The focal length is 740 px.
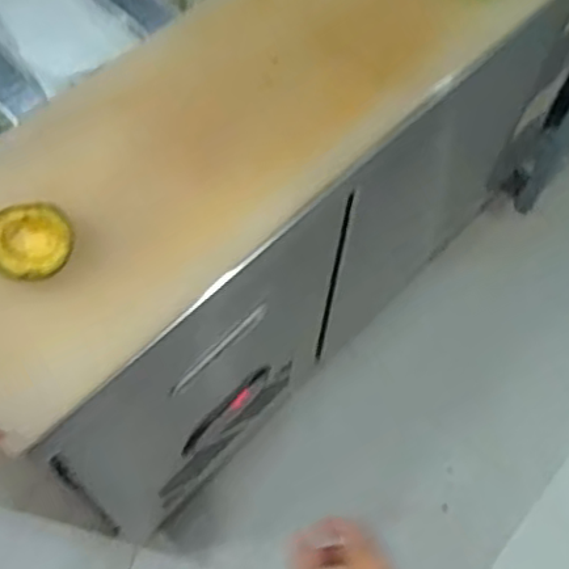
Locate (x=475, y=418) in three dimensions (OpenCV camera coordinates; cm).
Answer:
(40.5, 28.2, 157.9)

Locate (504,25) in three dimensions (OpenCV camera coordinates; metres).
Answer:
(0.289, -0.342, 0.963)

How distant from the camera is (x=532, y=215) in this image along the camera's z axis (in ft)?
5.988

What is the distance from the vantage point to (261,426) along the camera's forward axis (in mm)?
1528

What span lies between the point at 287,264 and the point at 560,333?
39.23 inches

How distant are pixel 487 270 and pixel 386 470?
53.2cm

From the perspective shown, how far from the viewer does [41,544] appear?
4.638 feet

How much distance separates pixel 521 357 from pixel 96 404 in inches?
45.17

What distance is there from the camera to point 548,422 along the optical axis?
5.136 ft

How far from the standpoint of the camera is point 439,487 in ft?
4.994

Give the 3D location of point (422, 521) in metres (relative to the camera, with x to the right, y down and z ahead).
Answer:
(0.275, 0.467, 1.488)

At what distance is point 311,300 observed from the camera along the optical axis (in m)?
1.073

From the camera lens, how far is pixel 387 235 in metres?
1.432

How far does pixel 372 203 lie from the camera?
1.265 metres

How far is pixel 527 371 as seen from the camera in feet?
5.279
